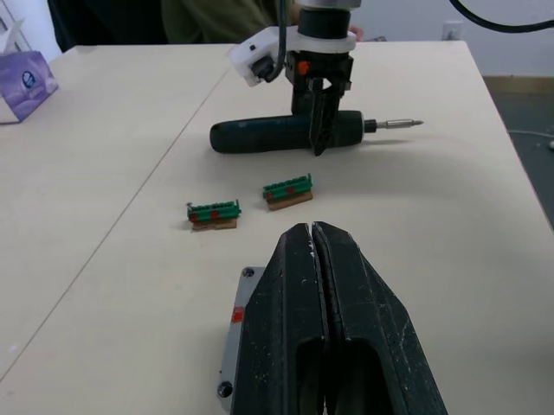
Prompt: Which is further into the scene, point (254, 213) or point (99, 289)?
1. point (254, 213)
2. point (99, 289)
Response: 1

Prompt: Say the depth of point (278, 203).
1. 53 cm
2. 94 cm
3. 17 cm
4. 30 cm
Response: 4

Prompt: what is distance between point (474, 159) and point (156, 157)
1. 56 cm
2. 95 cm
3. 33 cm
Response: 3

Prompt: Depth estimate for point (156, 157), please.
1. 39 cm
2. 70 cm
3. 12 cm
4. 21 cm
Response: 1

